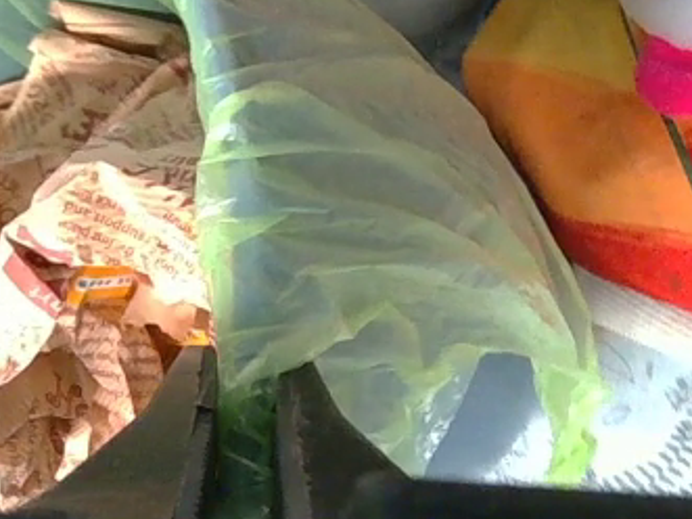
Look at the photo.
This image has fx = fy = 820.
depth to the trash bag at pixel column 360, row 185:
154 millimetres.
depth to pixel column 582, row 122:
336 millimetres.
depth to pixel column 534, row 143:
346 millimetres.
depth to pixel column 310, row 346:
137 millimetres.
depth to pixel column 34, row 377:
236 millimetres.
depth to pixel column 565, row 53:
344 millimetres.
